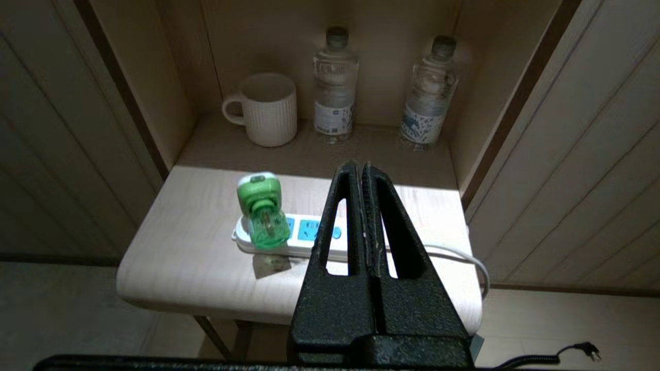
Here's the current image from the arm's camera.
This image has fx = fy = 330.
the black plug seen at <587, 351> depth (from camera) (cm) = 124
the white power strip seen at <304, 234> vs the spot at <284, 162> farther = spot at <284, 162>
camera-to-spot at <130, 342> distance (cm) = 107
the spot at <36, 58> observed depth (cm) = 58
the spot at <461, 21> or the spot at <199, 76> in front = spot at <461, 21>
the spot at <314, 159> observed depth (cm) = 60
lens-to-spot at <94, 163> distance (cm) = 78
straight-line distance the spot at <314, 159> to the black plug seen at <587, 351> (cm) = 138
